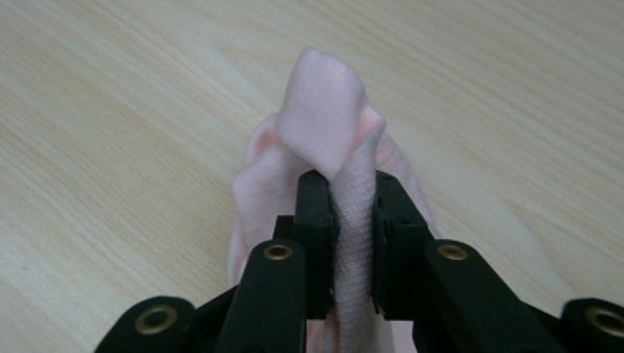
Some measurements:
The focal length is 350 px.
the cloth seen at column 328, row 135 depth from viewpoint ... 9.6 centimeters.
the point at column 586, row 55 depth value ... 19.6 centimeters.
distance camera to the point at column 340, row 299 ... 8.7 centimeters.
estimated 3D distance, the point at column 376, row 29 to the cloth seen at column 328, row 135 ... 12.2 centimeters.
the point at column 538, row 252–the point at column 68, row 138 distance ... 21.6 centimeters.
estimated depth of the point at column 376, row 29 ... 19.1 centimeters.
